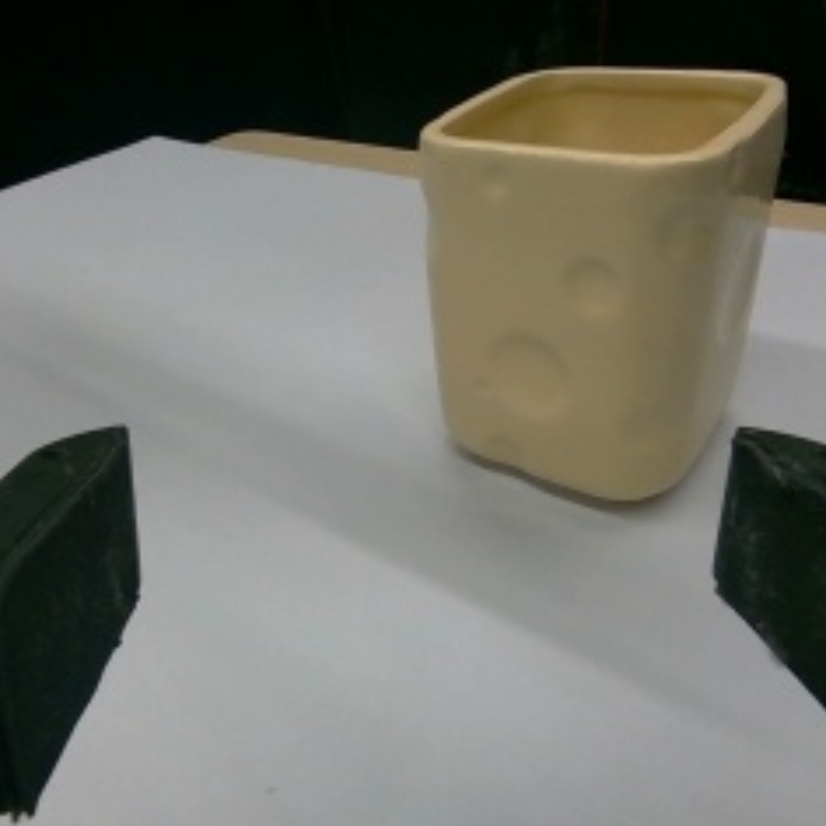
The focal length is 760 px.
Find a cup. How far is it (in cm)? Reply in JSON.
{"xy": [600, 166], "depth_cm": 17.5}
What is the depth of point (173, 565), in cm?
24.2
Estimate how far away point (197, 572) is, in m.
0.238
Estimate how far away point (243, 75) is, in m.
1.551
